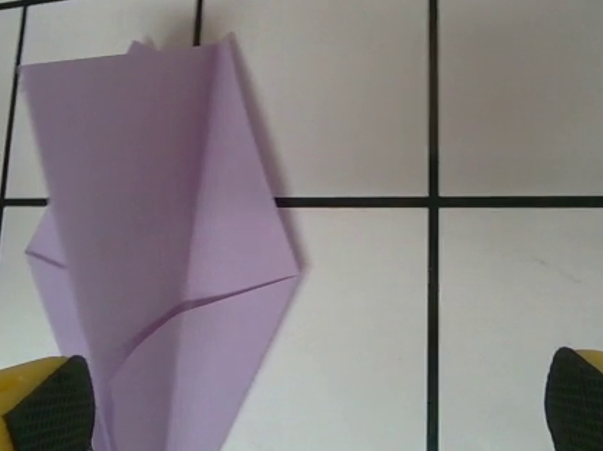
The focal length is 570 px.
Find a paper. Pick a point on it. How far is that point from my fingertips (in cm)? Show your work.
Where the fingertips would meet: at (318, 383), depth ~ 9.3 cm
Paper: at (161, 254), depth ~ 21.9 cm
Ahead = object depth - fingertip depth = 21.9 - 9.3 = 12.6 cm
Right of the fingertips ~ -5.8 cm
Down from the fingertips ~ -0.4 cm
Total distance = sqrt(ahead**2 + right**2 + down**2) = sqrt(12.6**2 + (-5.8)**2 + (-0.4)**2) = 13.9 cm
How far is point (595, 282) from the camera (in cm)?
17.9
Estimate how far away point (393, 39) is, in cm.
21.4
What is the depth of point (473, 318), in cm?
18.9
